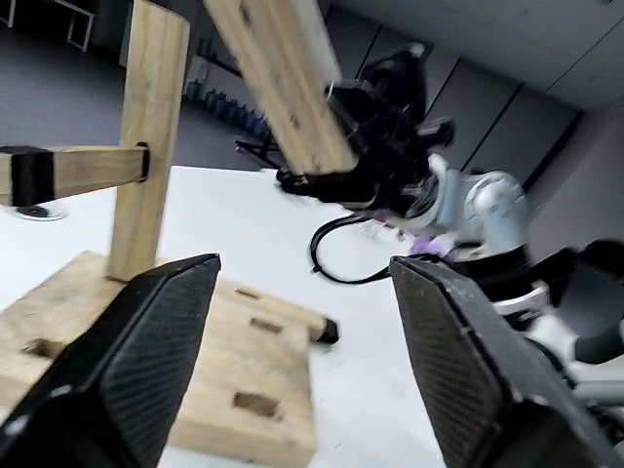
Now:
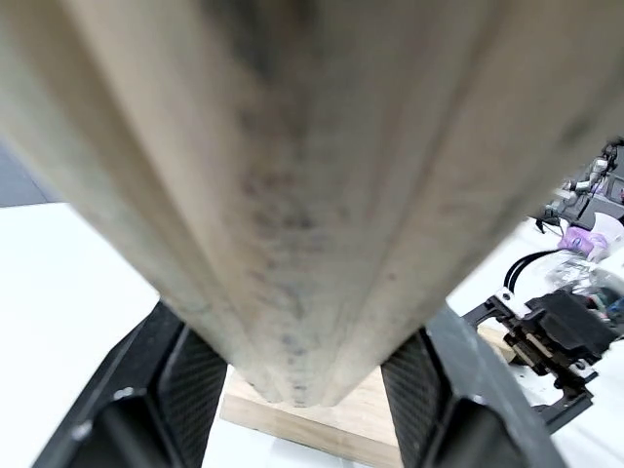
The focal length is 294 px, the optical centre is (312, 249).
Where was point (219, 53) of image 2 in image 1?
out of view
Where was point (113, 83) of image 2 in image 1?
out of view
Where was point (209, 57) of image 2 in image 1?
out of view
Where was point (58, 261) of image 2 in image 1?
out of view
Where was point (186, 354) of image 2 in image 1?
on the gripper
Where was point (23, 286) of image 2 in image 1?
out of view
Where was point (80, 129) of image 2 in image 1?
out of view
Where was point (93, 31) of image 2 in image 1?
out of view
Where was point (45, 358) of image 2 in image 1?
out of view
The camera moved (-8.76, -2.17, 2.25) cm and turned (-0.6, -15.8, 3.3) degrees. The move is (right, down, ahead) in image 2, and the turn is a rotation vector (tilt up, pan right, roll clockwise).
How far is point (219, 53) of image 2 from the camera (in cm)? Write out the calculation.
Match in image 1: out of view, so can't triangulate
Estimated depth ≈ 2.5 cm
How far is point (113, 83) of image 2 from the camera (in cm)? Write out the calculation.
Match in image 1: out of view, so can't triangulate
Estimated depth ≈ 2.8 cm
